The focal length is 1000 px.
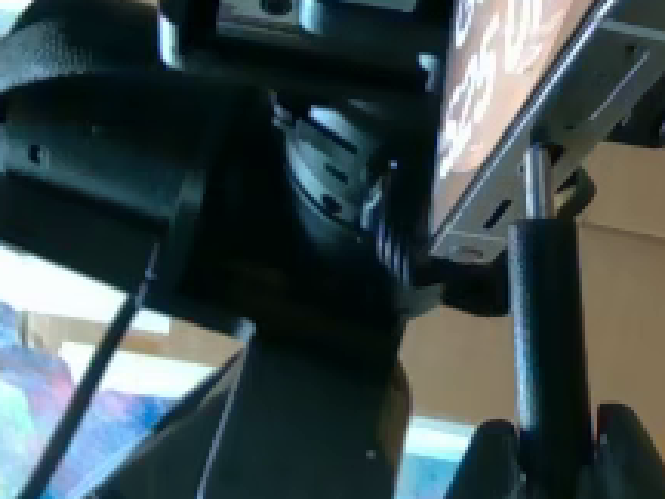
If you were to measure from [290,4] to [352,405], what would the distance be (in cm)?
10.9

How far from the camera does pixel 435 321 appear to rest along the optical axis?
0.825 meters

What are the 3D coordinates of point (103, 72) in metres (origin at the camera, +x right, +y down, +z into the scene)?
(-0.055, -0.044, 0.258)

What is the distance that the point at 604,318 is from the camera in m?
0.809

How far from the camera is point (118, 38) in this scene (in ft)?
0.848

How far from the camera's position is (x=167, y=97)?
0.256 metres

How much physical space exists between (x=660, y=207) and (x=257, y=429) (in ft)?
1.887

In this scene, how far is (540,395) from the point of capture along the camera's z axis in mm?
89

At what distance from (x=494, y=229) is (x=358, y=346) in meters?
0.151

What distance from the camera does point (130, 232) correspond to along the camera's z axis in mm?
266

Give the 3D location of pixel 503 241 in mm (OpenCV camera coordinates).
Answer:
(21, -1, 121)

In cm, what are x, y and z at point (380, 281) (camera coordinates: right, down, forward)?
(1.3, 0.8, 25.0)

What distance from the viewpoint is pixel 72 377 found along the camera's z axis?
0.951 metres

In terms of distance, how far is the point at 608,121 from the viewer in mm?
86

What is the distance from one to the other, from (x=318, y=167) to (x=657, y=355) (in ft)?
2.152

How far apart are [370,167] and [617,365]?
664 mm

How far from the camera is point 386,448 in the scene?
0.256m

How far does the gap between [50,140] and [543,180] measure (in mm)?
188
